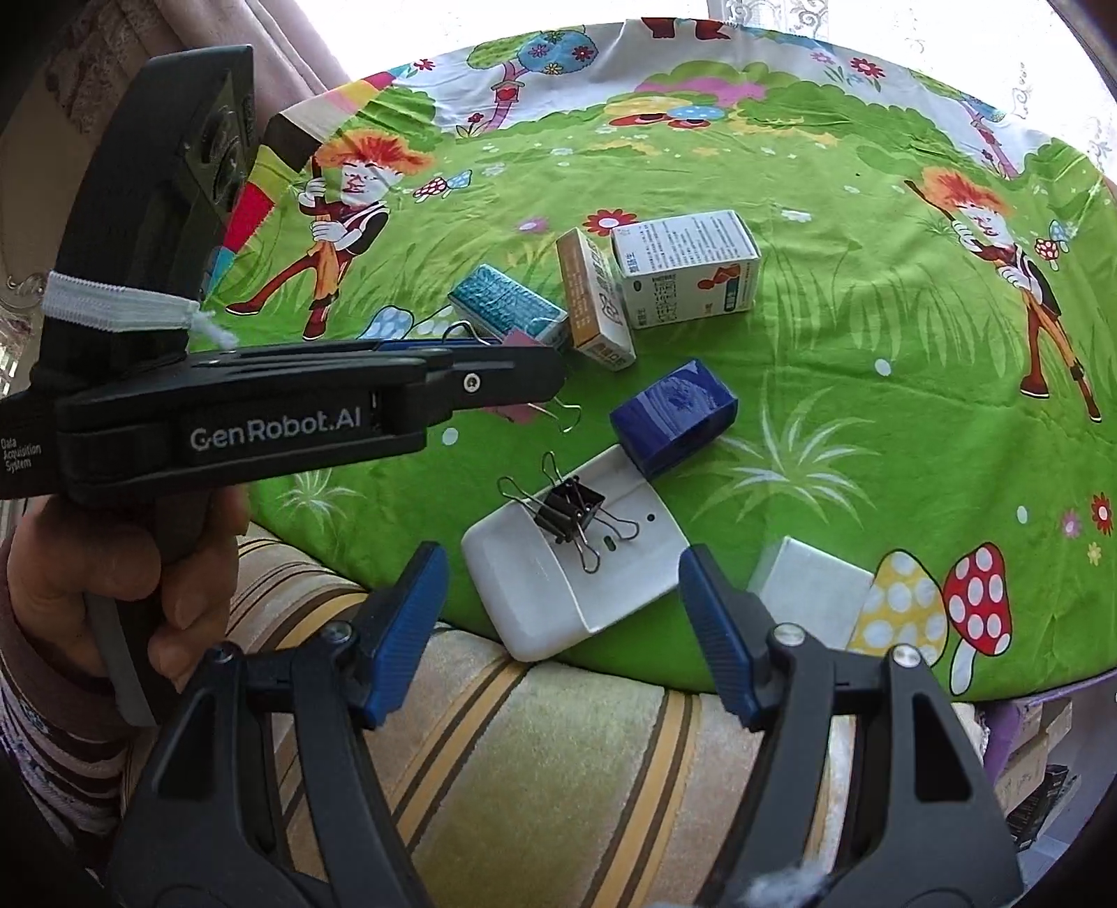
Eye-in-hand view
Operator: Does the navy box measure less than 6 cm from side to side? Answer in JSON.
Robot: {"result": true}
Operator: Which of the two, the navy box or the striped cushion, is further from the camera? Answer in JSON.
Robot: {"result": "navy box"}
Operator: What is the true length of the navy box, not its size in pixels, in centimeters? Answer in JSON.
Robot: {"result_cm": 5.0}
Operator: Please compute the straight-line distance between the black binder clip at [577, 513] and the white tray at [553, 606]. Use centimeters. Answer in JSON.
Robot: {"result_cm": 3.7}
